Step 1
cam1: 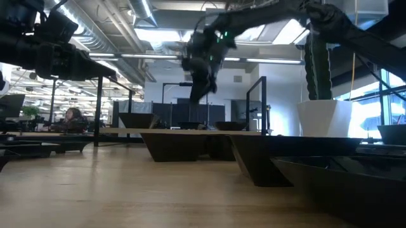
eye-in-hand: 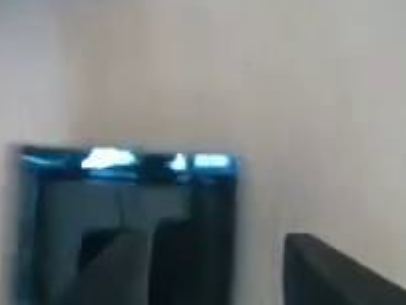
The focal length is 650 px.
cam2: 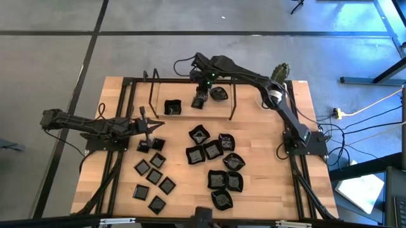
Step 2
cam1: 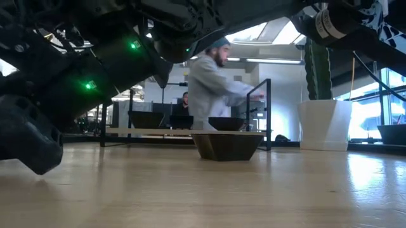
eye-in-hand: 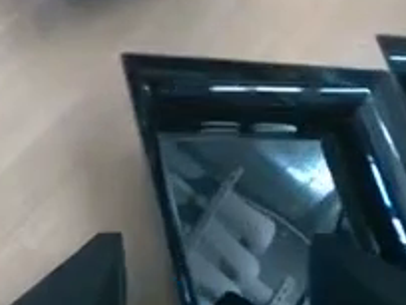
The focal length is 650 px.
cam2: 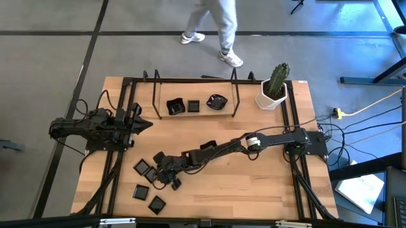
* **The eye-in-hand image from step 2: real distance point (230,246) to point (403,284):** 1.2 inches
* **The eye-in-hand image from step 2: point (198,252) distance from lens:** 4.1 inches
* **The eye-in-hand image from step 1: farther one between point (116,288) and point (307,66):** point (307,66)
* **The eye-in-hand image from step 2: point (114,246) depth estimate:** 3.7 inches
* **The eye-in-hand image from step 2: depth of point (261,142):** 4.7 inches
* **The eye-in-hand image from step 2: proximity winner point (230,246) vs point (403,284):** point (403,284)
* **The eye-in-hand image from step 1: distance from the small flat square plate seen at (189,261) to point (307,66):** 2.9 inches
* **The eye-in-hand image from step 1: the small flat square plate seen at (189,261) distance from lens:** 7.8 inches
